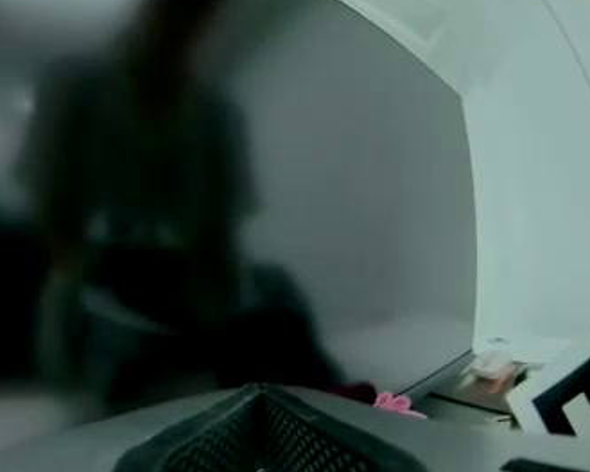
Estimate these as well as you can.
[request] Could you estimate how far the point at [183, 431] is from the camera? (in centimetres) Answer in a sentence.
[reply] The range from the camera to the point at [183, 431] is 6.4 cm.
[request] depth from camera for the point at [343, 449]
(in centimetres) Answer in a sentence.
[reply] The point at [343, 449] is at a depth of 6.2 cm.
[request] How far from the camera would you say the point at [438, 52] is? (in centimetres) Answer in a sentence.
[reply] In camera coordinates, the point at [438, 52] has a depth of 92.8 cm.
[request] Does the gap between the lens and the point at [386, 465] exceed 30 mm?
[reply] Yes.
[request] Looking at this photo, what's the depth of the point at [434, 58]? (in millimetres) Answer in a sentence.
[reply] The camera sees the point at [434, 58] at a depth of 943 mm.
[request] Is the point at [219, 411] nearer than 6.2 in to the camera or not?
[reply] Yes.
